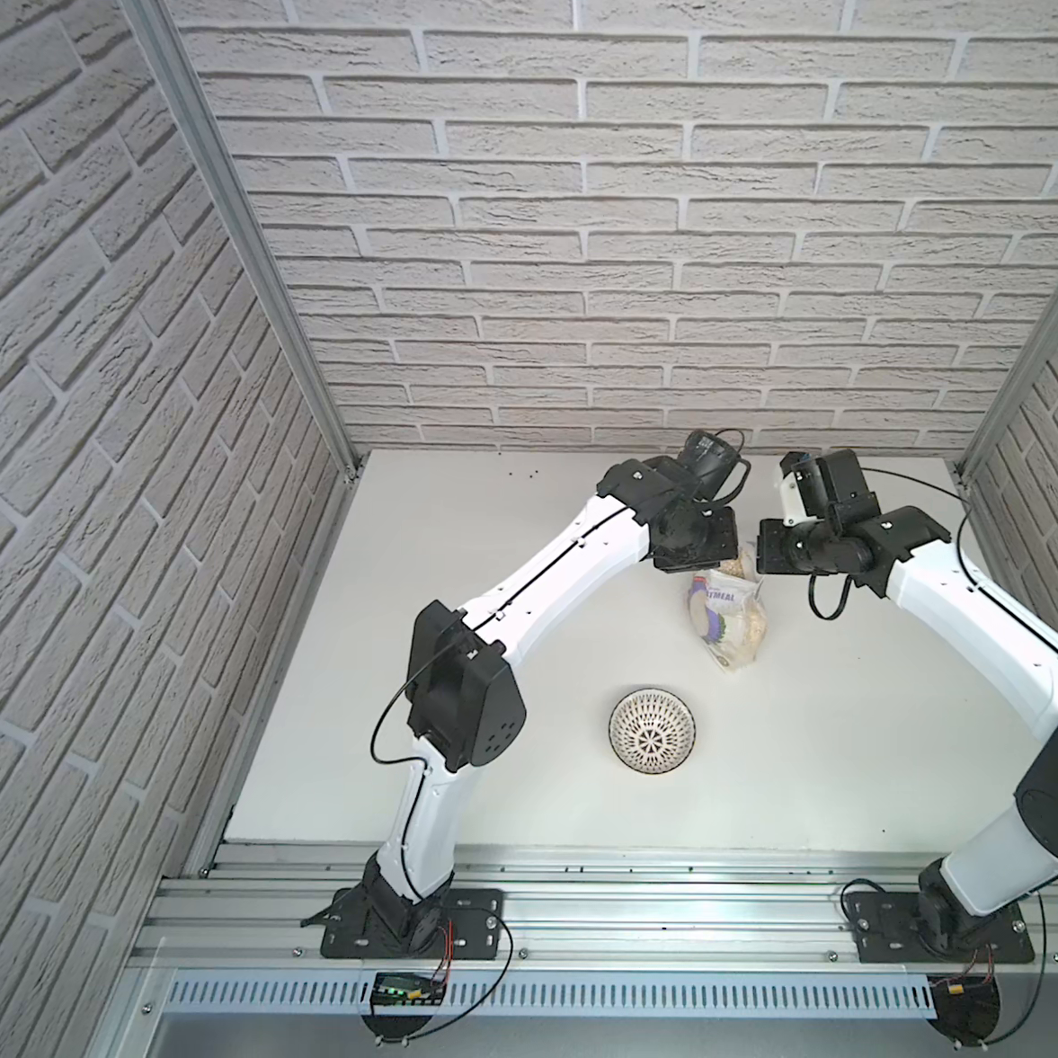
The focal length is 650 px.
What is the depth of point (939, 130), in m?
0.822
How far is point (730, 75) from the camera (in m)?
0.771
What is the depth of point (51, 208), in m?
0.609
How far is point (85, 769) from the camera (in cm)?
66.1
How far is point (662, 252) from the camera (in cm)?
94.2
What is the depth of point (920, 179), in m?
0.870
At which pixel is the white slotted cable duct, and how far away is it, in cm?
(343, 995), 71.0 cm
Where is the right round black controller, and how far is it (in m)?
(967, 1006), 0.702 m
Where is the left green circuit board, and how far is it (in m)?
(388, 989), 0.733 m
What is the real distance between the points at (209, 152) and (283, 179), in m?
0.084
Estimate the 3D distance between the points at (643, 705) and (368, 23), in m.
0.883
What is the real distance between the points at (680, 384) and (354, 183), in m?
0.564
